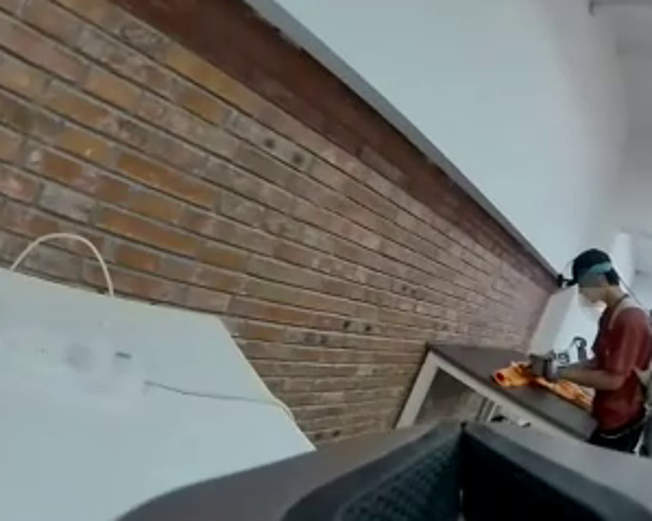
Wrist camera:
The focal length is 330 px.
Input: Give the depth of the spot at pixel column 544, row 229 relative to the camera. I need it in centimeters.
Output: 155.0 cm.
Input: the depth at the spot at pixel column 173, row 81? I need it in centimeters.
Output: 68.7 cm.
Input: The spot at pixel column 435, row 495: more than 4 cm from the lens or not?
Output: Yes.
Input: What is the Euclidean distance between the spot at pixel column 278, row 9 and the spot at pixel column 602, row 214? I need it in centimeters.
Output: 294.0 cm.
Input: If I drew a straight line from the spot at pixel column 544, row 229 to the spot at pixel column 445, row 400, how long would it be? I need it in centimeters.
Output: 115.0 cm.
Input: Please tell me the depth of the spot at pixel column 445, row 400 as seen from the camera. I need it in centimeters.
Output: 171.9 cm.
